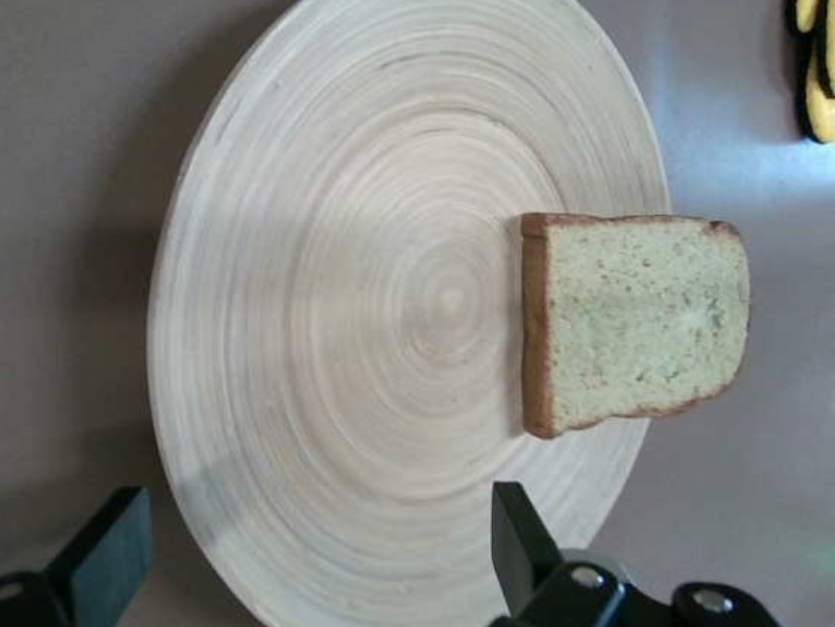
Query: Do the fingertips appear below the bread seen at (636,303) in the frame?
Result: Yes
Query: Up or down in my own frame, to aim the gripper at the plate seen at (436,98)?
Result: up
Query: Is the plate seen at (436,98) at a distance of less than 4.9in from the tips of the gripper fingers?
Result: No
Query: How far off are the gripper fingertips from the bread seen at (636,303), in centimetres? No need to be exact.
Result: 22
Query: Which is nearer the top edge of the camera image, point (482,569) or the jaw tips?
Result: The jaw tips
